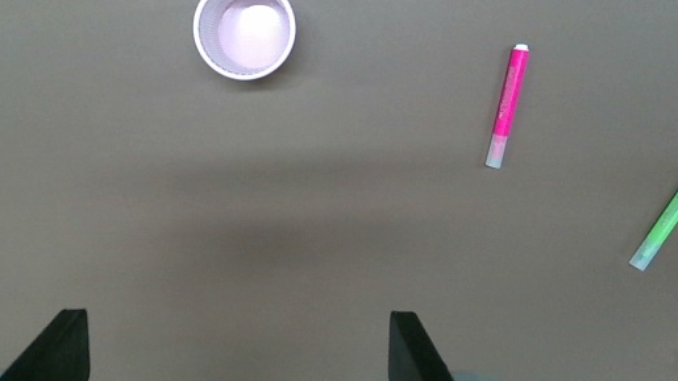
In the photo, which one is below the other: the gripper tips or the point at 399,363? The point at 399,363 appears below the gripper tips in the photo.
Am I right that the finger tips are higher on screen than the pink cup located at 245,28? No.
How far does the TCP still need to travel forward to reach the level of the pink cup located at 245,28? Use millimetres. Still 381 mm.
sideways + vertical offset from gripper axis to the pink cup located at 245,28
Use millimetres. Go 19 mm left and 135 mm up.
